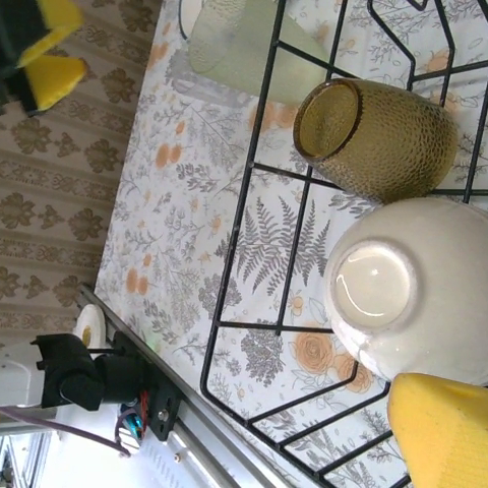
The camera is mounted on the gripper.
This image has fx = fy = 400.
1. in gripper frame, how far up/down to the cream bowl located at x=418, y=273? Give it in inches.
Down 1 in
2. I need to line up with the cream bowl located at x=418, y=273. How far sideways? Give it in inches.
Right 4 in
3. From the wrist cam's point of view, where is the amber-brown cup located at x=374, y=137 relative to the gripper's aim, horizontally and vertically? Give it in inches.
Right 4 in, up 1 in
